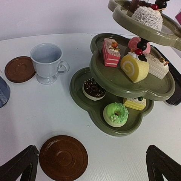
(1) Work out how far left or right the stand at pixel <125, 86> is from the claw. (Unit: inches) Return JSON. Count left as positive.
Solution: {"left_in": -2.4}
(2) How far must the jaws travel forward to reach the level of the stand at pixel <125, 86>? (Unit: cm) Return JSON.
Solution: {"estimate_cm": 15.9}
